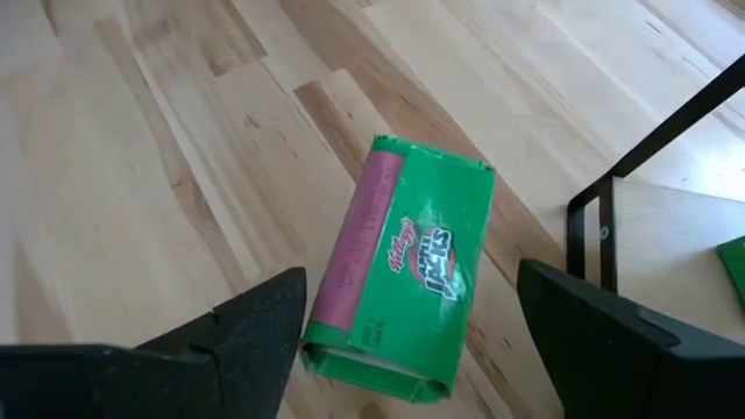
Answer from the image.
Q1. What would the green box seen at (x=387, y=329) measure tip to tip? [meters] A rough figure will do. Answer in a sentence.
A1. Based on the photo, the length of the green box seen at (x=387, y=329) is estimated at 0.07 meters.

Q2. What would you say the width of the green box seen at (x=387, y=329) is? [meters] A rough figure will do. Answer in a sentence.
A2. Edge to edge, the green box seen at (x=387, y=329) spans 0.04 meters.

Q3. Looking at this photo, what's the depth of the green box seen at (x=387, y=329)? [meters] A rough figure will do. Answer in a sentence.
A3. The green box seen at (x=387, y=329) is at a depth of 0.10 meters.

